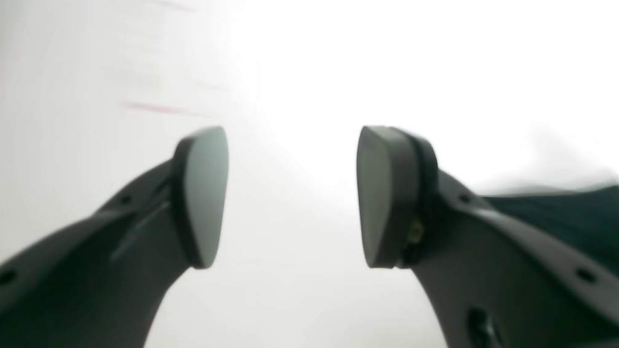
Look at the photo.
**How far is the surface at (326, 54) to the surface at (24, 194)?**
37 cm

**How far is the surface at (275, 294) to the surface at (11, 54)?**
42 cm

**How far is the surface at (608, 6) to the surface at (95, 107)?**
79 cm

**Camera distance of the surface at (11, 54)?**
38 cm

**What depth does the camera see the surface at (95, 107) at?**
36 cm

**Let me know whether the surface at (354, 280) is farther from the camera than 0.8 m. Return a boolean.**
false

